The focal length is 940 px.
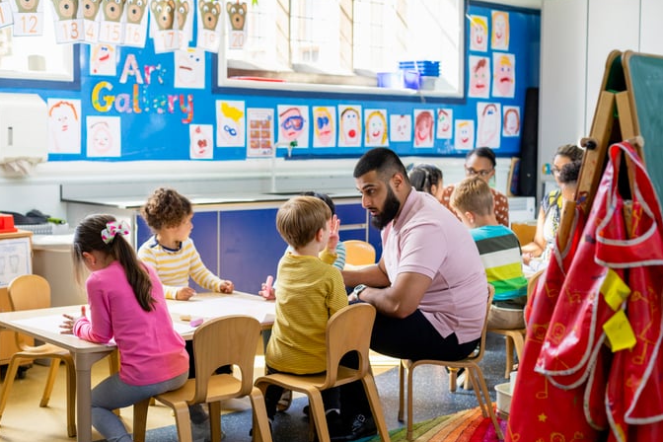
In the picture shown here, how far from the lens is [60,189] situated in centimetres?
549

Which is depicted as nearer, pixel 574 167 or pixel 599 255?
pixel 599 255

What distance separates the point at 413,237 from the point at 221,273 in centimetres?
234

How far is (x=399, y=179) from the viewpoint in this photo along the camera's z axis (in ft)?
12.2

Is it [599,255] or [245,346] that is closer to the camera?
[599,255]

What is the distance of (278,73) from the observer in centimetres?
686

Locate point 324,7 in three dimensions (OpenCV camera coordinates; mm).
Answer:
(-57, -1640, 7254)

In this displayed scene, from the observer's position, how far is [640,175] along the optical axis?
2028 mm

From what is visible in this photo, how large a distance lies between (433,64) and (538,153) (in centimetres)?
136

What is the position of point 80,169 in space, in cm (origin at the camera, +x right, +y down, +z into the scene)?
(-148, -31, 558)

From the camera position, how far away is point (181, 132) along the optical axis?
6063mm

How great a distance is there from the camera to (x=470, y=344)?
12.1 feet

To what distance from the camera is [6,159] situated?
5147 millimetres

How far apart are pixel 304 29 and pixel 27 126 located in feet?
8.53

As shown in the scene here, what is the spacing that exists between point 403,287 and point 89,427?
1210 millimetres

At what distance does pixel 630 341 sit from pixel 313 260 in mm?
1539

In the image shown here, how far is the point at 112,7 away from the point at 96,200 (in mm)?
1089

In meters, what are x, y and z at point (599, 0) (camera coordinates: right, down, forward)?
(2.14, -1.76, 7.56)

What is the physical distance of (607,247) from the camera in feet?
6.58

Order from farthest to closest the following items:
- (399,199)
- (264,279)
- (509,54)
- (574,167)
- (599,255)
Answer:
1. (509,54)
2. (264,279)
3. (574,167)
4. (399,199)
5. (599,255)

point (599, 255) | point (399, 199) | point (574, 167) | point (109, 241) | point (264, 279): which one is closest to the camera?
point (599, 255)

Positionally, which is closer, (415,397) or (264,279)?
(415,397)

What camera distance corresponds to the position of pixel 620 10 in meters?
7.48
